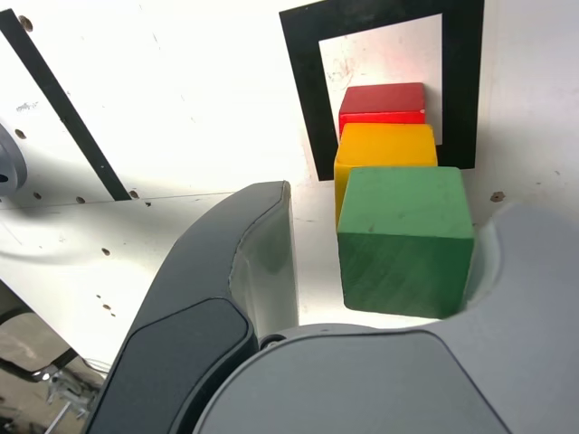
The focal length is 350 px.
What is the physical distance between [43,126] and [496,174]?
13.05 inches

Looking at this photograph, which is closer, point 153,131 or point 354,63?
point 354,63

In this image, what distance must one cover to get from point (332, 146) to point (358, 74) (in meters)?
0.047

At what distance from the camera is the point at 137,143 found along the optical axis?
0.874 ft

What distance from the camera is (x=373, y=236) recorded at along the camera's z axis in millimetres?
103

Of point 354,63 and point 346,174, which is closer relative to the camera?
point 346,174

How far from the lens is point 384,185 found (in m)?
0.119

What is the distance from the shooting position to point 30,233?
0.385 m

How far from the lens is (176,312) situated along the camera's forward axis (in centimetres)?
7.3

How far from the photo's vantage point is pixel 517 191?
215 mm

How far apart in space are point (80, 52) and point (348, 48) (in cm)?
17.5

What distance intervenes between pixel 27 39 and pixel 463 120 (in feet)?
0.928

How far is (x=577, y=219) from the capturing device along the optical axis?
21.5cm

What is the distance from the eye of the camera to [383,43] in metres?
0.183

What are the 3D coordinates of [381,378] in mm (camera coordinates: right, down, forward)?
(14, 25, 54)

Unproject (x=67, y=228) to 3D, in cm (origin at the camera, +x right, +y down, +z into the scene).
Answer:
(-22.6, 1.1, 36.1)

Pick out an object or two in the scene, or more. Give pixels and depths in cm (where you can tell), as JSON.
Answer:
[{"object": "green cube", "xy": [405, 240]}, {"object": "yellow cube", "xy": [384, 149], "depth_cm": 14.8}, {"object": "red cube", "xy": [382, 98], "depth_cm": 17.9}]

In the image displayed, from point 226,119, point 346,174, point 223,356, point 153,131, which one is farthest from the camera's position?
point 153,131
